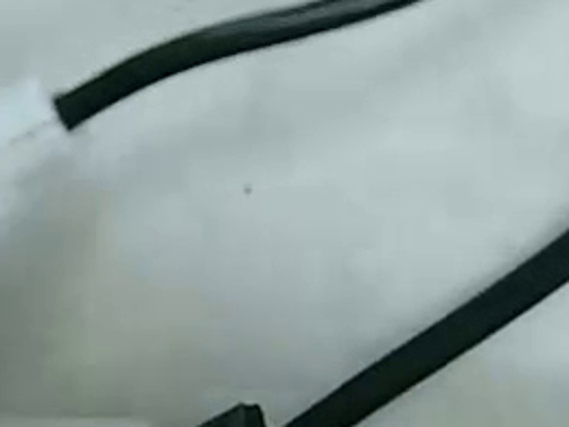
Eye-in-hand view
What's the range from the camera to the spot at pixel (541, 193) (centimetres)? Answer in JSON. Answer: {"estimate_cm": 12.7}
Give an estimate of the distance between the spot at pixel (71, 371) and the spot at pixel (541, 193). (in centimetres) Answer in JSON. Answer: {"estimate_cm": 7.0}
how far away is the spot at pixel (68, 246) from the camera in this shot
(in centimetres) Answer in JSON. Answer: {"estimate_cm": 13.5}
